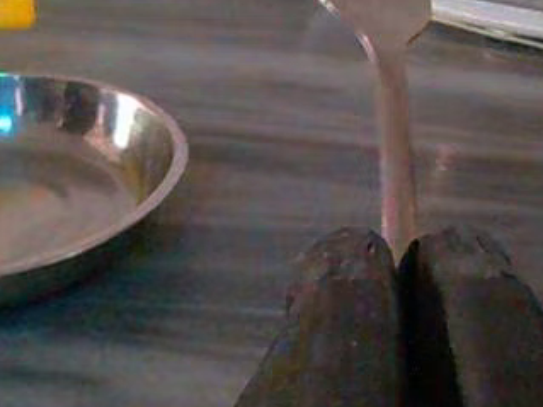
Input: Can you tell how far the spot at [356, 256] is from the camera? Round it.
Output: Roughly 0.08 metres
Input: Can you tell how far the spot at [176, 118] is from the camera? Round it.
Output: Roughly 0.36 metres
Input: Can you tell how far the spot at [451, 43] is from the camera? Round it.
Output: Roughly 0.50 metres
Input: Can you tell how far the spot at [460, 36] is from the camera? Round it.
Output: Roughly 0.51 metres
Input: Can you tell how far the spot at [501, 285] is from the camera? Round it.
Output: Roughly 0.07 metres
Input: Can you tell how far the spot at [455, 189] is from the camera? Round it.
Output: Roughly 0.32 metres
